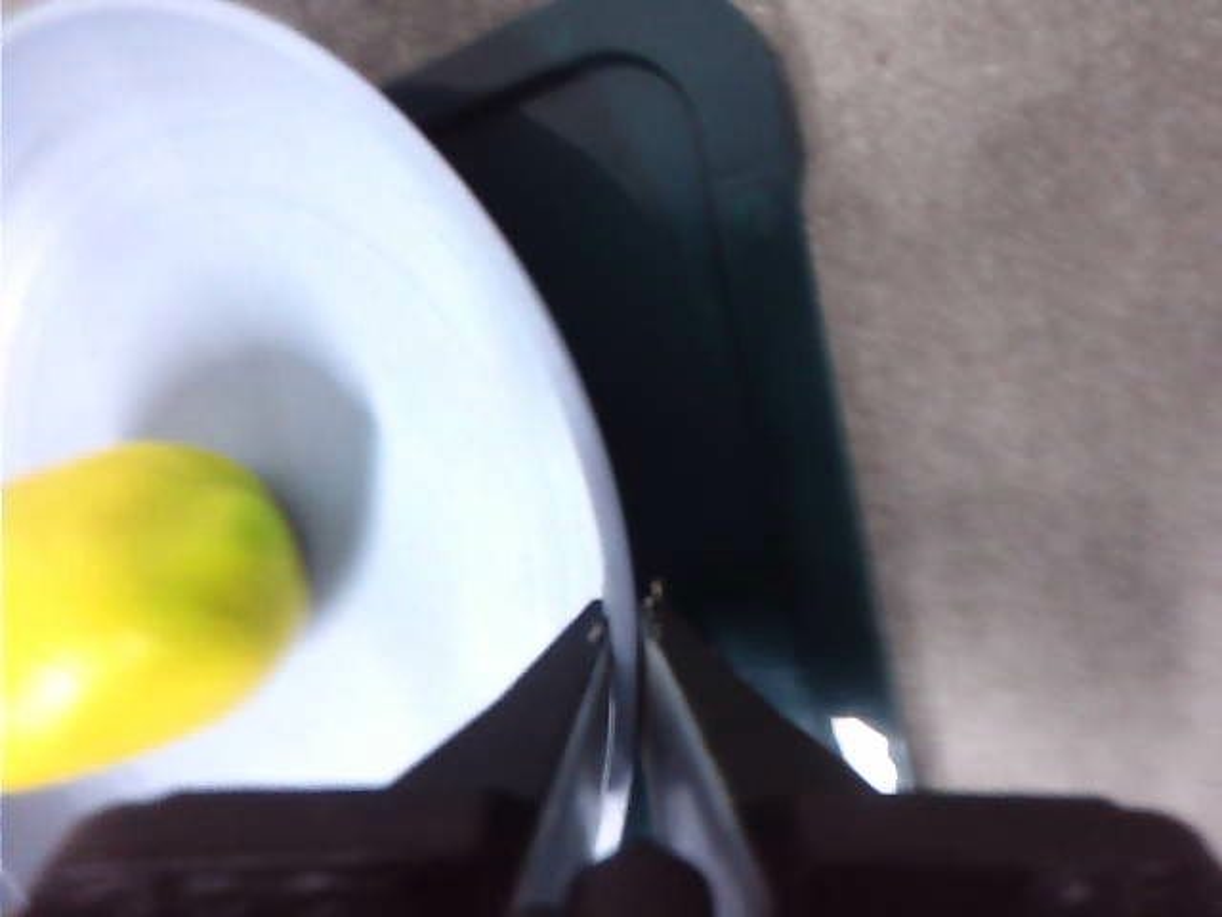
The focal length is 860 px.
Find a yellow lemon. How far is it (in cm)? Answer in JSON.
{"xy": [134, 595], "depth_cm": 12.6}
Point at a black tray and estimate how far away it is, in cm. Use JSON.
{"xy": [707, 287], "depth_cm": 12.9}
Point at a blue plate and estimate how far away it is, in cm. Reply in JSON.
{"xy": [384, 287], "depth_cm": 14.6}
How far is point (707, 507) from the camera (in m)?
0.133
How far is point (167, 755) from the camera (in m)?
0.190
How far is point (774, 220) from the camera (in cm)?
12.2
